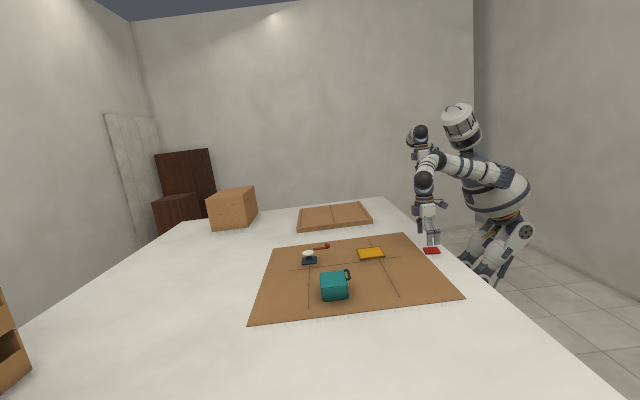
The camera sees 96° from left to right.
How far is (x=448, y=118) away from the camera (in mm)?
1354

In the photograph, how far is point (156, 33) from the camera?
2.788 metres

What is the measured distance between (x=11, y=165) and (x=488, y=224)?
103.36 inches

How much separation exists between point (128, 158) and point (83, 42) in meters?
0.882

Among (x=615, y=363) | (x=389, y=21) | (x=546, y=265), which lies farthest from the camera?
(x=389, y=21)

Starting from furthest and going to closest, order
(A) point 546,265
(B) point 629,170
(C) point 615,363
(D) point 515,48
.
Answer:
(D) point 515,48, (A) point 546,265, (B) point 629,170, (C) point 615,363

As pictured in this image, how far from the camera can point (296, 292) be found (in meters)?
0.920

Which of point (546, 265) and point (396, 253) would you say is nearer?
point (396, 253)

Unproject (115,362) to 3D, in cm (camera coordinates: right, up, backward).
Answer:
(-50.1, -39.8, -71.1)

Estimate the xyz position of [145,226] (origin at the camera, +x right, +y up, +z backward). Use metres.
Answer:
(-1.550, -0.235, -2.576)

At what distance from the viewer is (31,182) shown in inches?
64.00

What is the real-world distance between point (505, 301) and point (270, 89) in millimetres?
2751

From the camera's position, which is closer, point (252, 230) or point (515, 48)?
point (252, 230)

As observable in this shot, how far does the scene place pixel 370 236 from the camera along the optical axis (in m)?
1.320

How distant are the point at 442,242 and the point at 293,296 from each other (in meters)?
2.503

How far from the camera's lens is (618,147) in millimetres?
1772

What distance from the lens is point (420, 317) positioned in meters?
0.733

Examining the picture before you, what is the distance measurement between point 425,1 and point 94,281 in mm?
3377

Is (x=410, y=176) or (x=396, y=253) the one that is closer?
(x=396, y=253)

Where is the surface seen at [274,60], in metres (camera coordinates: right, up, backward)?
(-0.450, 1.379, -2.867)

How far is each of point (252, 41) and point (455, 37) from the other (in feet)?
6.555

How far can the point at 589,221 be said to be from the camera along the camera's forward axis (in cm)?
202.7

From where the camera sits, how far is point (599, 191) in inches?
75.87
